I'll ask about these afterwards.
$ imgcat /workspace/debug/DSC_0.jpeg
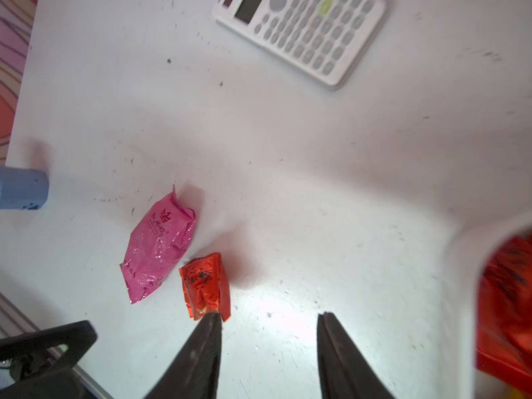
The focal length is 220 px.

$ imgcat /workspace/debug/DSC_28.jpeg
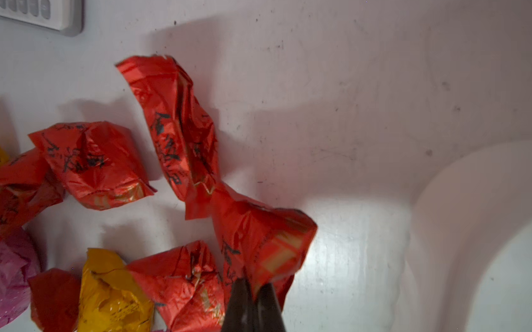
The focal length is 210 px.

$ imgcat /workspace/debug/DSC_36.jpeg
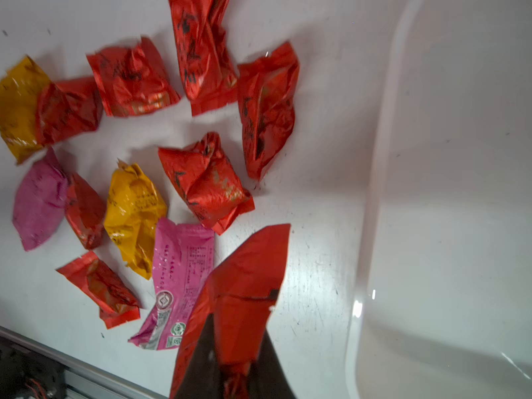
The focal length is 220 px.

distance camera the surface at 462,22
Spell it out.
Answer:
One hundred sixty millimetres
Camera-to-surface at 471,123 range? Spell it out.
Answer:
One hundred sixty-five millimetres
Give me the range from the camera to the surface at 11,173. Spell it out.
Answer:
Two hundred eighty-eight millimetres
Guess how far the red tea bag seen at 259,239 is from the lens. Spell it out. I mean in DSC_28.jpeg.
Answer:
Eighty-two millimetres
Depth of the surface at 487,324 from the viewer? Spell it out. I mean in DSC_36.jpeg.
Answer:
One hundred seventy-six millimetres
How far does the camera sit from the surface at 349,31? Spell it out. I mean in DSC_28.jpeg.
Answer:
One hundred seventeen millimetres
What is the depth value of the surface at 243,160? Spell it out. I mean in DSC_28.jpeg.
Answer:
One hundred forty-five millimetres
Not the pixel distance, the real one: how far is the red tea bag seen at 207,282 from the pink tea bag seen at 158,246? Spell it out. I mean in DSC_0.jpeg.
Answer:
Seventy-five millimetres
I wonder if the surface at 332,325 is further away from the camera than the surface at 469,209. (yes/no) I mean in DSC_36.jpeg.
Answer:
Yes
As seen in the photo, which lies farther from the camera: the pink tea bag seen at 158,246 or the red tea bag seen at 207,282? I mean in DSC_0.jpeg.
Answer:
The pink tea bag
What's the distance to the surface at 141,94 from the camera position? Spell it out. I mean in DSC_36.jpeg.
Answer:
One hundred ninety-four millimetres
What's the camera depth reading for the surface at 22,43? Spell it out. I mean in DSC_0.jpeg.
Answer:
Four hundred sixteen millimetres
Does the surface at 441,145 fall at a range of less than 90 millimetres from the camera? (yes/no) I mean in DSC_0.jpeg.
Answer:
No
